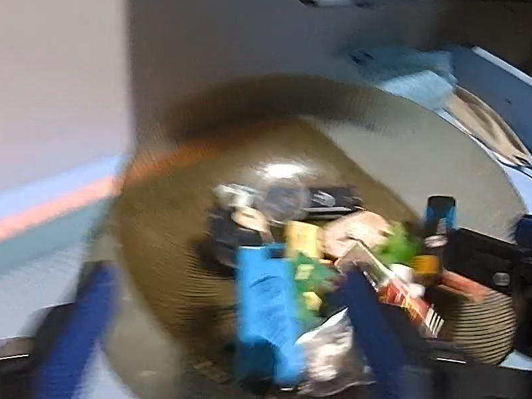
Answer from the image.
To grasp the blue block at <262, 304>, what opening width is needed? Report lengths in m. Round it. 0.03 meters.
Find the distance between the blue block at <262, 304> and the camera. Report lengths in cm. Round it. 16 centimeters.
